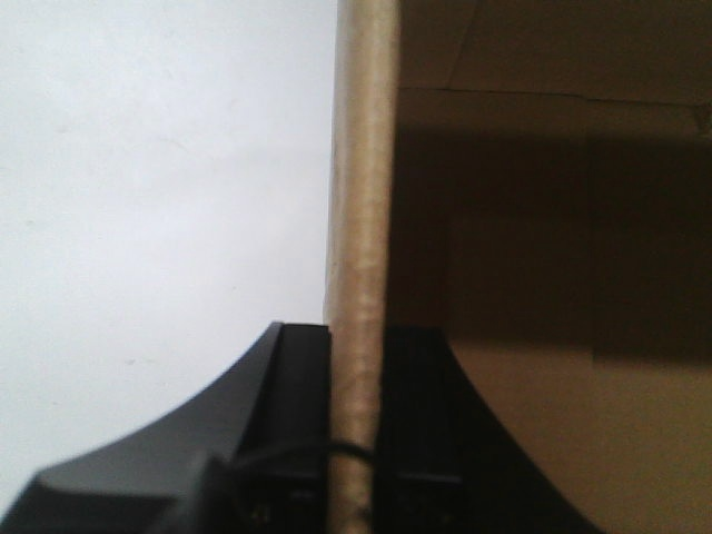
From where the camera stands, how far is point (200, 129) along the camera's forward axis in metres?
0.409

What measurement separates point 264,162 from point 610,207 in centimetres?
23.4

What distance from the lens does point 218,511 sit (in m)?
0.061

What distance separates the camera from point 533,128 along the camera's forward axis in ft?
1.166

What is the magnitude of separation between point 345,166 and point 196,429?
0.050 m

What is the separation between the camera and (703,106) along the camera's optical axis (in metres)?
0.358

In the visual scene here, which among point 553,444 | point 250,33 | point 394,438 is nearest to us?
point 394,438

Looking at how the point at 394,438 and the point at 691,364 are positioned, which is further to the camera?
the point at 691,364

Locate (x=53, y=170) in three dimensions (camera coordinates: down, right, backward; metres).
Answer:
(-0.050, -0.202, -0.387)

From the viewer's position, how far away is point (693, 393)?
0.317m

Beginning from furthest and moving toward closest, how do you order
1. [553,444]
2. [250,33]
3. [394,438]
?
[250,33], [553,444], [394,438]

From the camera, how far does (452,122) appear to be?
13.83 inches

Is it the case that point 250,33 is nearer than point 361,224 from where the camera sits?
No

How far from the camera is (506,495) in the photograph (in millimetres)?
70

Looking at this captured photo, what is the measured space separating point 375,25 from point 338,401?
66mm

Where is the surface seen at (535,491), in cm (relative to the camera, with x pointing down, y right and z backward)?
(3.2, 2.5, -7.2)

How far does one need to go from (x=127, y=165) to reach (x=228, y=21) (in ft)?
0.466

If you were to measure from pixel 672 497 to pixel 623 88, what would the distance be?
0.781ft

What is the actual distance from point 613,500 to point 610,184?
186 millimetres

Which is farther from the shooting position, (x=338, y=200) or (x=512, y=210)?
(x=512, y=210)

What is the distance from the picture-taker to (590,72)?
326 mm

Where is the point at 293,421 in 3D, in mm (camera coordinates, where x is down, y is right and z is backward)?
(28, -8, -87)

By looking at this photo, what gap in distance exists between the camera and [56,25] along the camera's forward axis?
428 millimetres
